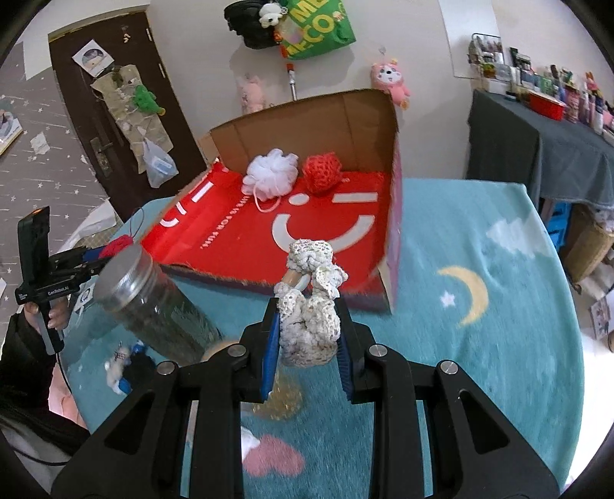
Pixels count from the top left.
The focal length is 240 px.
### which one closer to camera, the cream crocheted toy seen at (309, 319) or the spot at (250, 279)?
the cream crocheted toy seen at (309, 319)

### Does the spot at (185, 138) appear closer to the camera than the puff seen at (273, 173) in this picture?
no

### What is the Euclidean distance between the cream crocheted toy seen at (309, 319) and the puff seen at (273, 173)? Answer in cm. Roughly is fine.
30 cm

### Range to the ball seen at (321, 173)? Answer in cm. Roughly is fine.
32 cm

